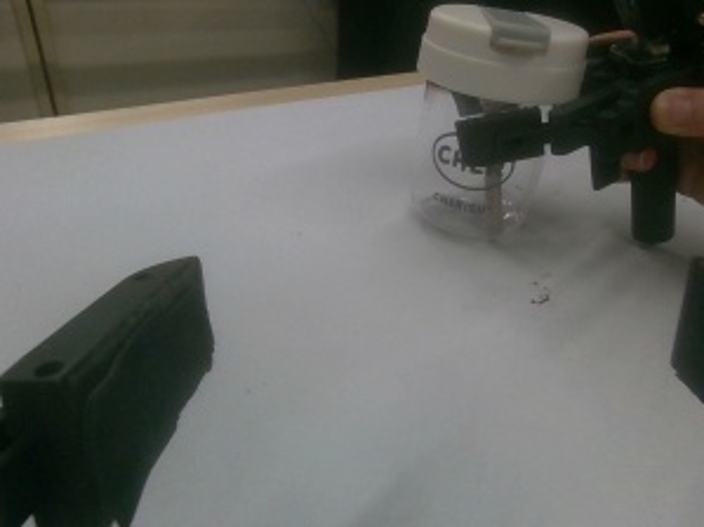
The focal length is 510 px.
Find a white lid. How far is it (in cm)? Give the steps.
Position in the image: (500, 55)
Endpoints: (423, 43), (583, 67)
Apparent span = √((583 - 423)² + (67 - 43)²) = 162 px
Physical span ≈ 7.6 cm
Depth = focal length × physical span / apparent span = 510 × 7.6 / 162 = 23.9 cm
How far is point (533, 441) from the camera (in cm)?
17.7
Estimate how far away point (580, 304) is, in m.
0.250
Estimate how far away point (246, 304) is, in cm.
22.2
